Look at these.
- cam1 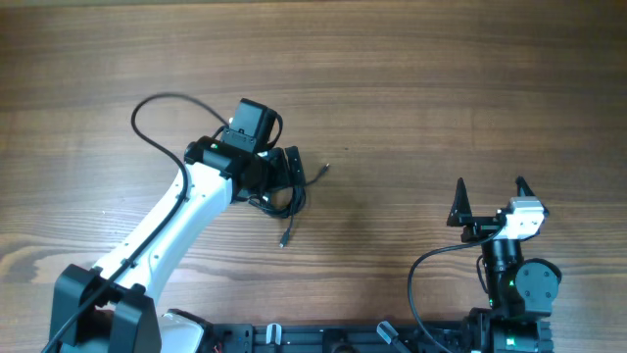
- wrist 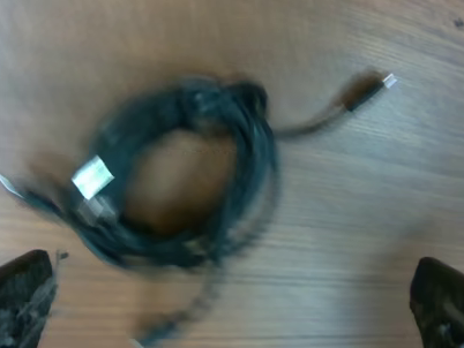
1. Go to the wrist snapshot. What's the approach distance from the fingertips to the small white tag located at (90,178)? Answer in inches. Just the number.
3.0
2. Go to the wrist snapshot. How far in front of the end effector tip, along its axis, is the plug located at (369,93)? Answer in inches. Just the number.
4.8
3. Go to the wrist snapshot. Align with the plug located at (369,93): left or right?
right
